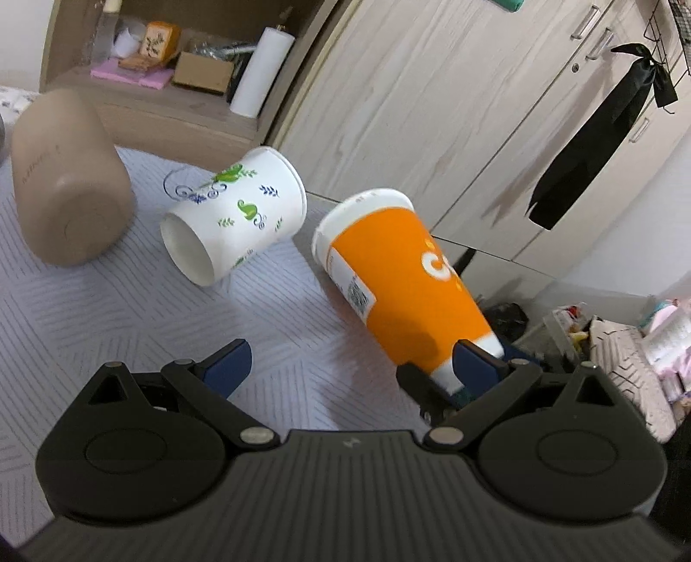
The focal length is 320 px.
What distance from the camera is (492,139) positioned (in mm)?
546

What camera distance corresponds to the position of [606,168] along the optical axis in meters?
0.67

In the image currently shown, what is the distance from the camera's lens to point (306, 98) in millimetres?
439

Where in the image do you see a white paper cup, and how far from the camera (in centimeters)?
[233, 216], 16.9 centimeters

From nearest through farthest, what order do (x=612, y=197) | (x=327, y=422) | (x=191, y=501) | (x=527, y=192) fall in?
(x=191, y=501) < (x=327, y=422) < (x=527, y=192) < (x=612, y=197)

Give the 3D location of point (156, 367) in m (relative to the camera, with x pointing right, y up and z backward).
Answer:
(-0.101, -0.052, -0.142)

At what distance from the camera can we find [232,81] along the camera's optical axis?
21.07 inches

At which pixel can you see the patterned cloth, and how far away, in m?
(108, 311), 0.143 m

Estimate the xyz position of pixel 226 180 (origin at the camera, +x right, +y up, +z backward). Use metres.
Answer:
(-0.072, 0.051, -0.175)

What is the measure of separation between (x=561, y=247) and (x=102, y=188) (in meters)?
1.17

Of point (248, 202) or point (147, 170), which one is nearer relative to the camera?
point (248, 202)

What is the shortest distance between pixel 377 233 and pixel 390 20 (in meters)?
0.37

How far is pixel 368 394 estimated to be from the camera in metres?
0.20

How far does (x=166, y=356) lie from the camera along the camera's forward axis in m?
0.15

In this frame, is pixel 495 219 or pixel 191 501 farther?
pixel 495 219

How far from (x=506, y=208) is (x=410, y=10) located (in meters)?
0.51

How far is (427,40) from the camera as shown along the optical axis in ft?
1.27

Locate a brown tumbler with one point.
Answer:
(65, 177)

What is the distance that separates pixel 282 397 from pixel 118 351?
0.318 ft

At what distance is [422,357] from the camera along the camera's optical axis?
17.5cm
